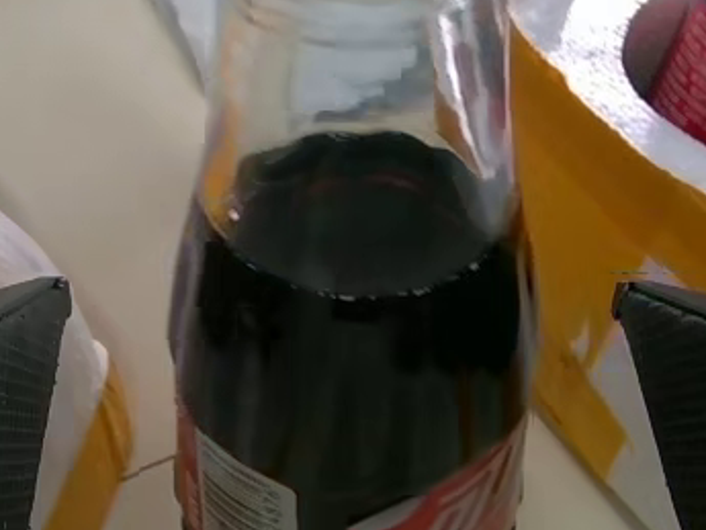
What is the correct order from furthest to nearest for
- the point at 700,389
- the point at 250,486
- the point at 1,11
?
the point at 1,11 > the point at 250,486 > the point at 700,389

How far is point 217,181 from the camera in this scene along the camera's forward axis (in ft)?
0.298

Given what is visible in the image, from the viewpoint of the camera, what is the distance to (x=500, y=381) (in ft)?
0.349

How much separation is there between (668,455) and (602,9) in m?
0.105

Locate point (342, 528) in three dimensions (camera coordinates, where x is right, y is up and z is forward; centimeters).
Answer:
(-0.2, -3.5, 10.9)

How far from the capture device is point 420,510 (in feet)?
0.357

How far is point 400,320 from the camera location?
9.4 cm

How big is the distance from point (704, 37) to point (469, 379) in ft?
0.287

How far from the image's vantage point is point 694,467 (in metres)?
0.090

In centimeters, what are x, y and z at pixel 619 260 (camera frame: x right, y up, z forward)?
(5.1, 0.1, 16.2)

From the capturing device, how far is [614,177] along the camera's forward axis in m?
0.154

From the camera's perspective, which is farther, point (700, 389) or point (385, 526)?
point (385, 526)

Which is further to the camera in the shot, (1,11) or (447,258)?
(1,11)

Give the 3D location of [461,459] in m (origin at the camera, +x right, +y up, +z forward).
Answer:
(0.014, -0.025, 0.107)

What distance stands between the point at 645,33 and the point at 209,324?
0.372 ft

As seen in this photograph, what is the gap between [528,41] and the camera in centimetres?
16.5

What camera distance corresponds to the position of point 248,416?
10.2cm

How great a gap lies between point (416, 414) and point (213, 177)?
3.8cm

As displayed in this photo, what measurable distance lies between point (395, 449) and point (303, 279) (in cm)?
2.6

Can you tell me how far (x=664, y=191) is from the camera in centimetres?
14.6

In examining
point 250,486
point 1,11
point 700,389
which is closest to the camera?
point 700,389
